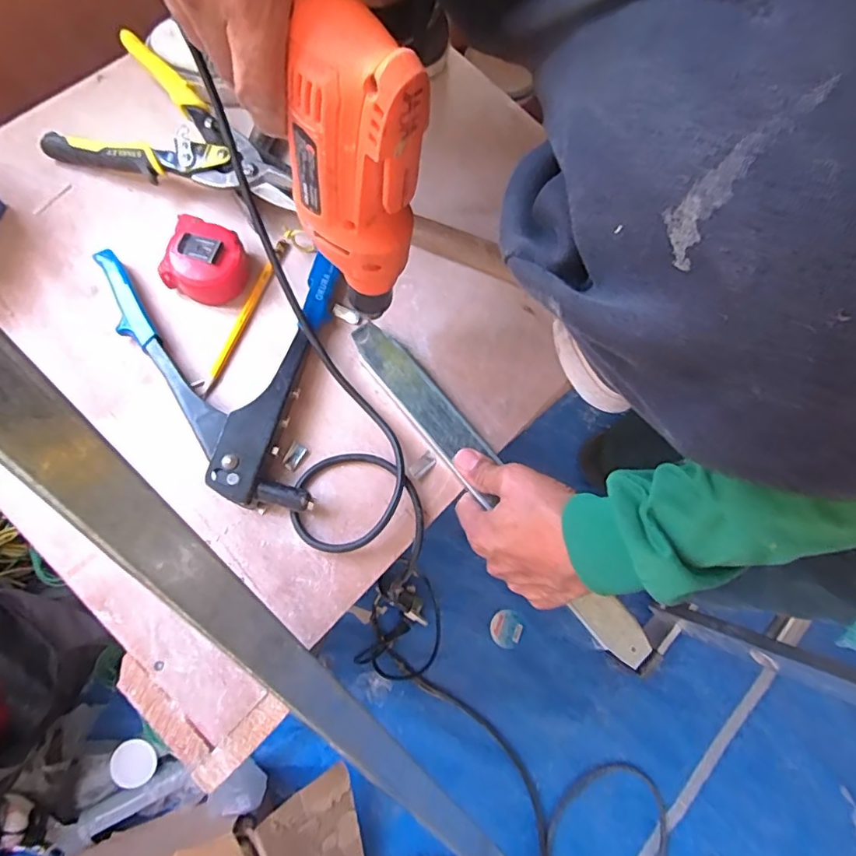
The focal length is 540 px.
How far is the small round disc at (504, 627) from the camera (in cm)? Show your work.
Edges: (506, 609), (506, 649)
Real size ≈ 7.7 cm
Apparent size = 649 - 609 = 40 px
Depth = focal length · real size / apparent size = 540 · 7.7 / 40 = 104.0 cm
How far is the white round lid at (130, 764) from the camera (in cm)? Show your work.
Edges: (133, 738), (133, 789)
Real size ≈ 8.0 cm
Apparent size = 789 - 738 = 51 px
Depth = focal length · real size / apparent size = 540 · 8.0 / 51 = 84.7 cm
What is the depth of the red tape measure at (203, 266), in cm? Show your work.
Edges: (166, 247), (248, 279)
Real size ≈ 7.6 cm
Apparent size = √((248 - 166)² + (279 - 247)²) = 88 px
Depth = focal length · real size / apparent size = 540 · 7.6 / 88 = 46.6 cm
